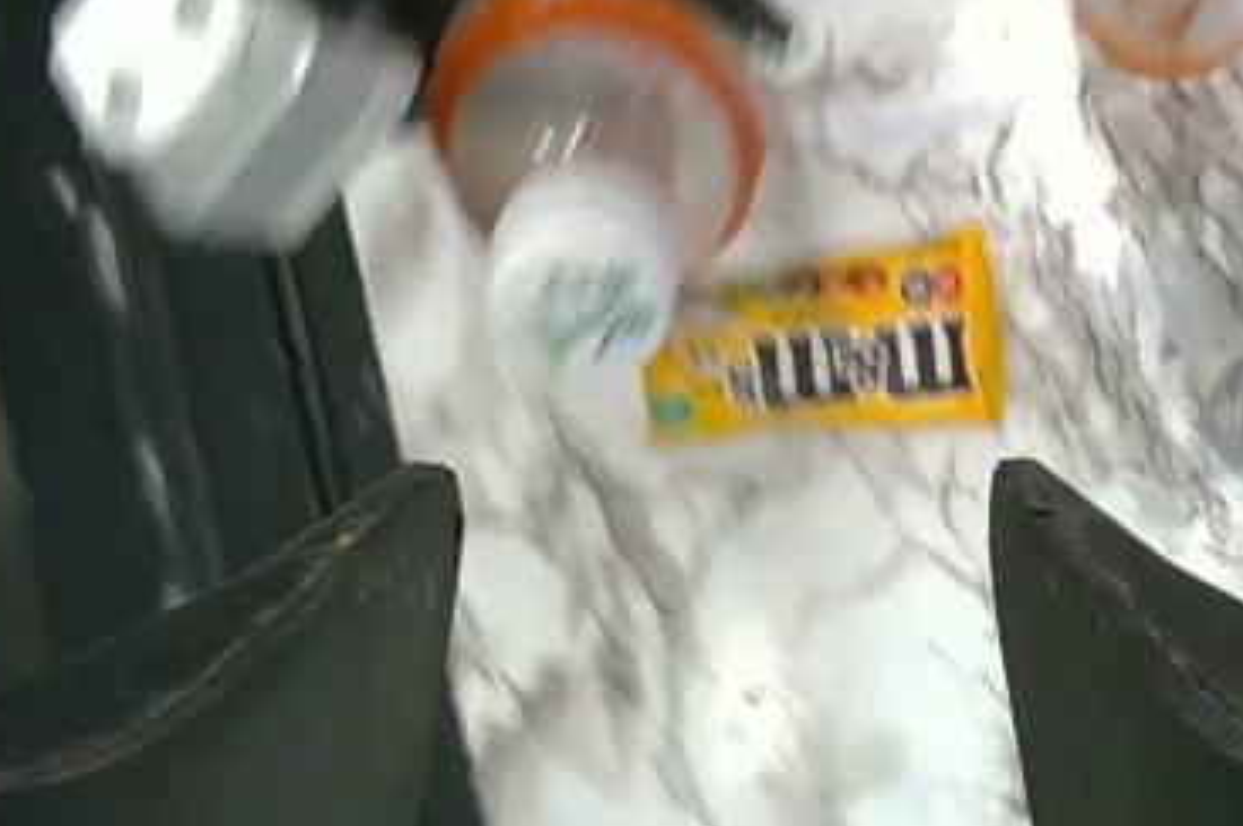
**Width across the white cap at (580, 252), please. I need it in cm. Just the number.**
2.9

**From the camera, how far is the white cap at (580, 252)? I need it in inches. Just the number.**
7.9

